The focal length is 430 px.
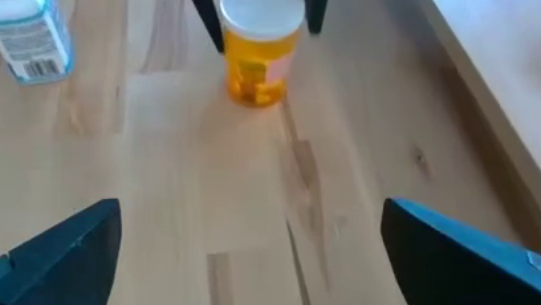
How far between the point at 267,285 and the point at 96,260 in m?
0.137

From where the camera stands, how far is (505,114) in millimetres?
221

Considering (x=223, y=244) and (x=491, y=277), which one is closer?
(x=491, y=277)

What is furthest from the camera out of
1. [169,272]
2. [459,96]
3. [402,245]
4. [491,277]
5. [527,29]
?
[459,96]

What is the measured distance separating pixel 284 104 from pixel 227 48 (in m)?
0.056

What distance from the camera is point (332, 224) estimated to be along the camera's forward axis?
23.1 cm

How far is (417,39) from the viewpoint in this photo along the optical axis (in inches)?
12.32

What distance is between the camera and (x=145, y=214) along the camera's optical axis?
226 millimetres

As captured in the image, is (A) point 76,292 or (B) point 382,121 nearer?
(A) point 76,292

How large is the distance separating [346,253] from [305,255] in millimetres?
21

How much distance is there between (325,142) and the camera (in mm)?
260

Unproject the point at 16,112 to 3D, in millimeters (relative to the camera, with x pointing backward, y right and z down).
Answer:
(-257, -160, -25)

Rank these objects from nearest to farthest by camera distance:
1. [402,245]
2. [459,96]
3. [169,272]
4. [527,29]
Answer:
[402,245] → [169,272] → [527,29] → [459,96]

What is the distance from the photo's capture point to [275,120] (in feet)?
0.876

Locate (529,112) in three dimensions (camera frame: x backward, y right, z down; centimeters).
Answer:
(-22.3, 12.5, -2.0)

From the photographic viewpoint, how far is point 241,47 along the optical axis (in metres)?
0.224

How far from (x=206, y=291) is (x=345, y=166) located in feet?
0.340

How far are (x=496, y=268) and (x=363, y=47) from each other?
0.250m

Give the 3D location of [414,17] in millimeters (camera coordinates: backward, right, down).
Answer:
(-325, 103, -97)

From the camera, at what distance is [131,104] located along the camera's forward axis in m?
0.266

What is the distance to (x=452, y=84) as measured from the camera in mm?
292

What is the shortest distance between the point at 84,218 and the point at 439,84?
25.6cm

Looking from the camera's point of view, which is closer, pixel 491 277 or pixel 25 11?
pixel 491 277
